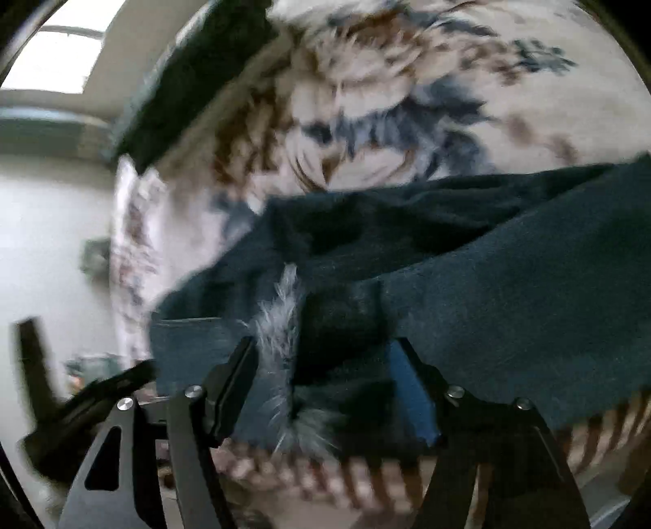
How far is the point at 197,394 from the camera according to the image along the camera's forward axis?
7.0 centimetres

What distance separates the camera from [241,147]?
0.325 m

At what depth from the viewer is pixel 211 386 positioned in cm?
7.6

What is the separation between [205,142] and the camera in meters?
0.377

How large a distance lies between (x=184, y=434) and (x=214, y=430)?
0.034ft

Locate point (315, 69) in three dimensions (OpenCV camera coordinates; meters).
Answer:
(-0.011, -0.277, 0.252)

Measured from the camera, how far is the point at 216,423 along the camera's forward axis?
6.2cm

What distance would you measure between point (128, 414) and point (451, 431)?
0.100 m

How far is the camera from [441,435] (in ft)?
0.182

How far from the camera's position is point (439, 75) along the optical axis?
0.548 feet

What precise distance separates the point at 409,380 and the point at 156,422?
0.093 m

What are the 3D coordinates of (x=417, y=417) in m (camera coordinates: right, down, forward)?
(0.033, 0.050, 0.073)

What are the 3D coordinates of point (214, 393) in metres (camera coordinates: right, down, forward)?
(-0.037, 0.040, 0.073)

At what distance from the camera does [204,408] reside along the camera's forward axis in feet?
0.222

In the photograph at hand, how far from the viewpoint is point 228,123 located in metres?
0.345

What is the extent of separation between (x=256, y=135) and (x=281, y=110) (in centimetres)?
5.2
